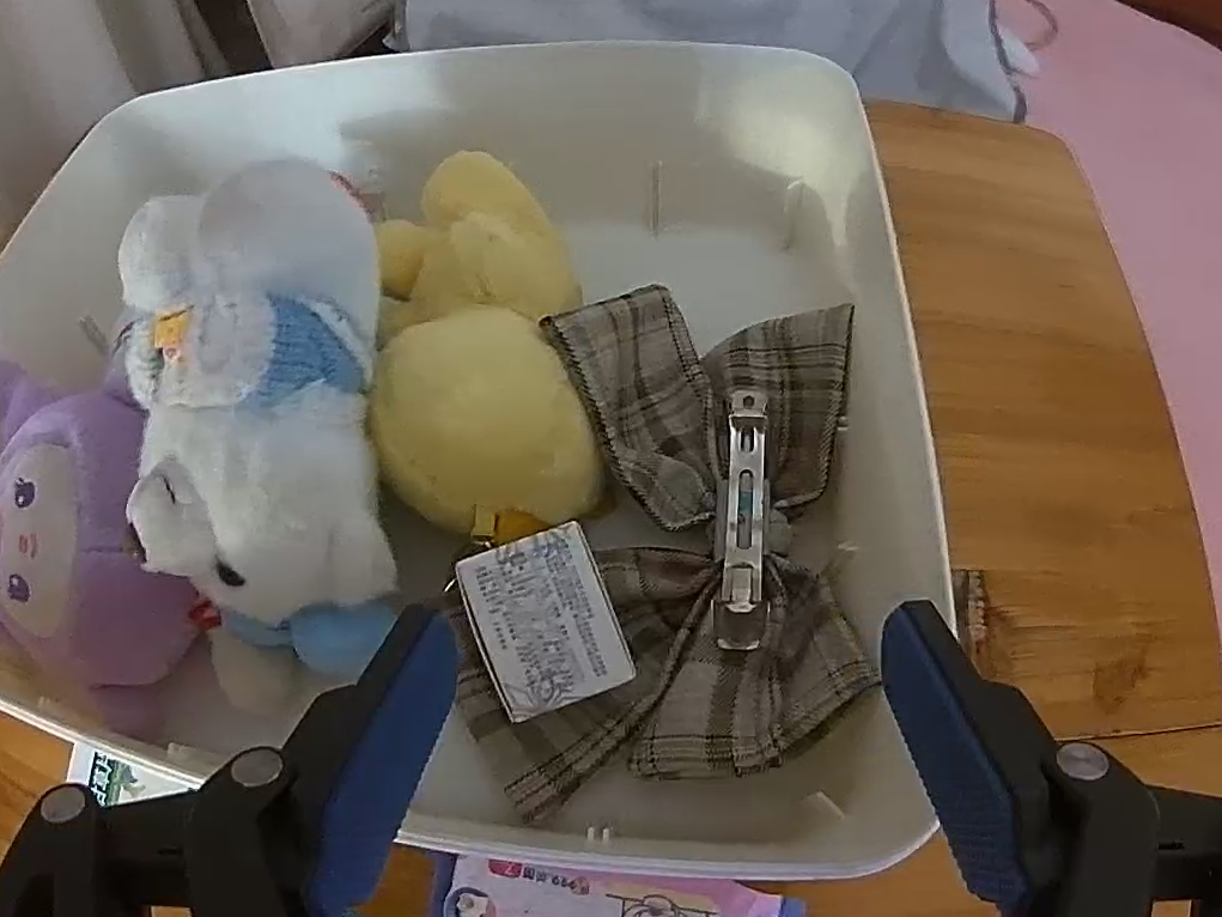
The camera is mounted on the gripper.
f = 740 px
Is it wrong to say that the yellow plush sits left of the metal clip from the camera's point of view?
no

From the camera, which is not to the left of the other, the yellow plush or the metal clip?
the metal clip

